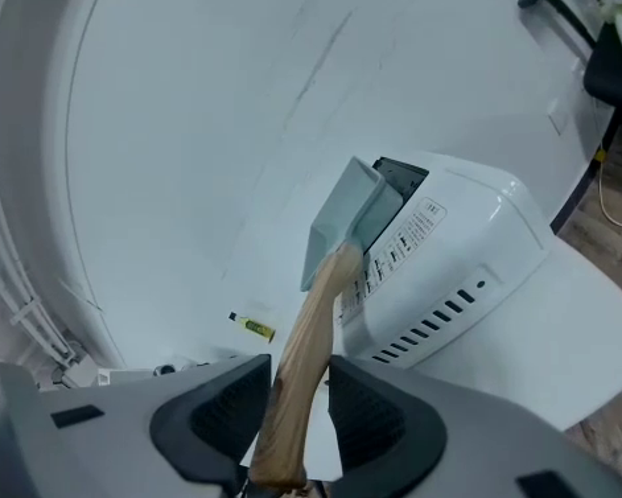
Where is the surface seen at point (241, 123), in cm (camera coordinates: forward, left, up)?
(50.7, 19.6, 36.3)

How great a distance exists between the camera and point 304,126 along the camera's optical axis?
1.672 ft

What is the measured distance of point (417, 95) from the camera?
1.392ft

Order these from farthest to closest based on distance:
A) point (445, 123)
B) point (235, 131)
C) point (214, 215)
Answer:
point (214, 215) > point (235, 131) > point (445, 123)

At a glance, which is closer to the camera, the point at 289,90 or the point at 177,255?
the point at 289,90

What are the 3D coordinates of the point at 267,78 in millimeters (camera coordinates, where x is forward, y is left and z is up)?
(461, 114, 478)

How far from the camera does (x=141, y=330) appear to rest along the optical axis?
883 mm

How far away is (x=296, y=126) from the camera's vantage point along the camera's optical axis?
1.676 ft

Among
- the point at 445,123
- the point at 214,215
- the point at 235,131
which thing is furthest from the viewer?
the point at 214,215

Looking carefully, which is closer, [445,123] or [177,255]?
[445,123]

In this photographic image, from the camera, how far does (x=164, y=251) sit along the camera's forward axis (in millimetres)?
661

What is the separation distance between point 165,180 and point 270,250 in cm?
43.1

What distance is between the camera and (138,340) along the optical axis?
92.6 cm

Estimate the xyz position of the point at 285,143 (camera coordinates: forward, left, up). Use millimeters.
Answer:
(527, 67, 298)

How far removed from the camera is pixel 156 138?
513 mm

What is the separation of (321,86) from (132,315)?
1340 mm

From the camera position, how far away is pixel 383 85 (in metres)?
0.429

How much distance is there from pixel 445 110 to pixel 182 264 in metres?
0.978

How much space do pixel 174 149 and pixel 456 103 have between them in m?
0.823

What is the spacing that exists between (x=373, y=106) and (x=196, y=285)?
33.39 inches

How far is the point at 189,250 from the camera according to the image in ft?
2.140

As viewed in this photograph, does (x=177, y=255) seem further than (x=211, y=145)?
Yes

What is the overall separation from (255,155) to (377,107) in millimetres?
355
